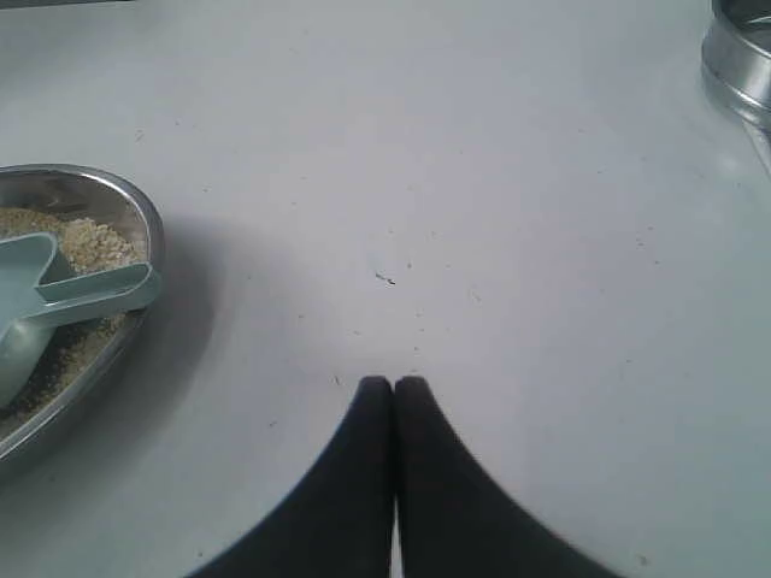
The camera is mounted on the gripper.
How far should you strafe to line up with the metal dish near (68,192)?
About 19.0 centimetres left.
How much more forward travel do the fingers need to be level with the metal dish near (68,192)?
Around 24.9 centimetres forward.
